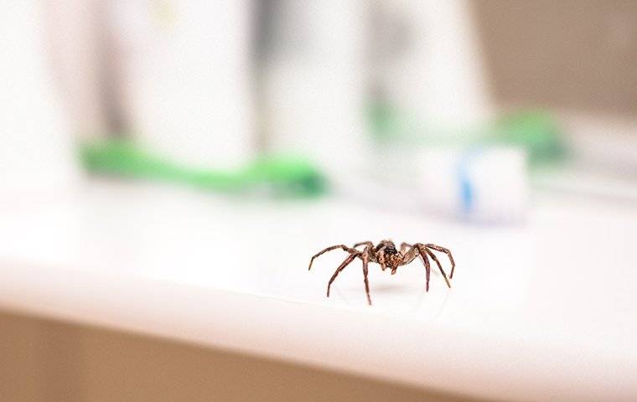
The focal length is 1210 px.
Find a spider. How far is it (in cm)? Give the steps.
Position in the image: (390, 259)
Endpoints: (309, 262), (452, 259)
Size in the image = √((452 − 309)² + (262 − 259)²) = 143 px
Real size ≈ 3.2 cm
Depth = focal length × real size ÷ size in the image = 1210 × 3.2 ÷ 143 = 27.1 cm
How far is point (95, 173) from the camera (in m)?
0.389
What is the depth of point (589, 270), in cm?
28.9
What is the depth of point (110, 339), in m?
0.301
